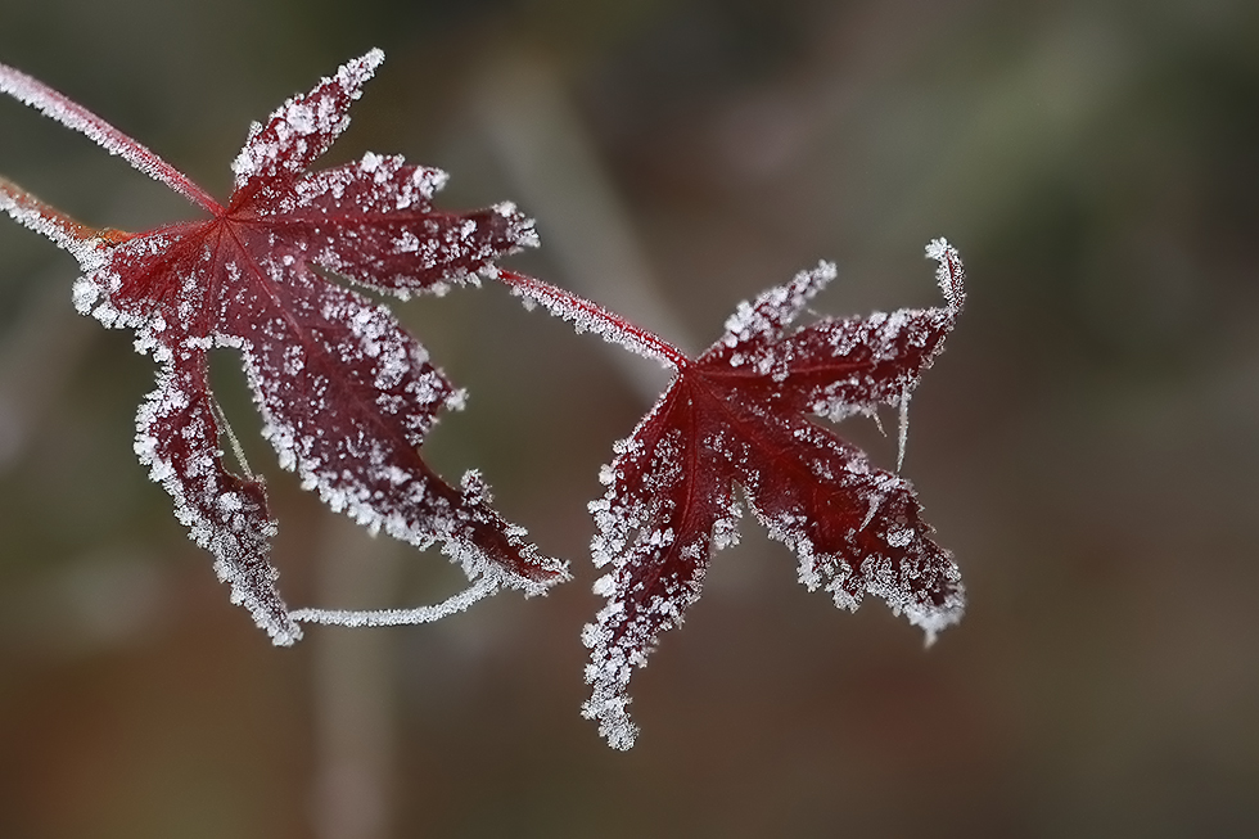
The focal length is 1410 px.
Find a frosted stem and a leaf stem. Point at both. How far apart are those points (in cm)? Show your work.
Frosted stem: at (400, 613), depth ~ 10.6 cm
Leaf stem: at (595, 317), depth ~ 9.7 cm
Offset across the image ~ 2.6 cm
Depth offset = 10.6 - 9.7 = 0.9 cm
Distance = sqrt(offset across the image**2 + depth offset**2) = sqrt(2.6**2 + 0.9**2) = 2.8 cm
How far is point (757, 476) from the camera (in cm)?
9.9
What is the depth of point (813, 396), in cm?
9.7
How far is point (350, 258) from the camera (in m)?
0.09
